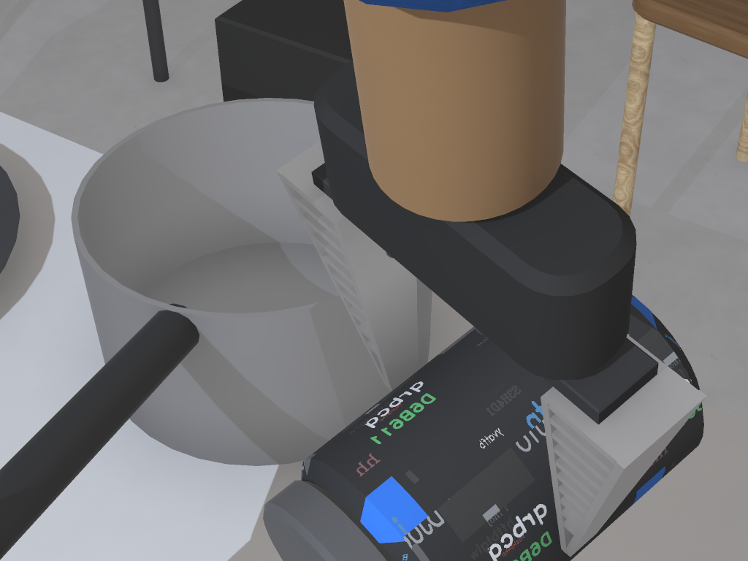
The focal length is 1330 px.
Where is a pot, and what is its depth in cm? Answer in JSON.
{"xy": [206, 251], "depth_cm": 73.1}
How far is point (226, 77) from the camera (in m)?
1.769
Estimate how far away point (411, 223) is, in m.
0.316
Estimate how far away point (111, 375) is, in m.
0.518
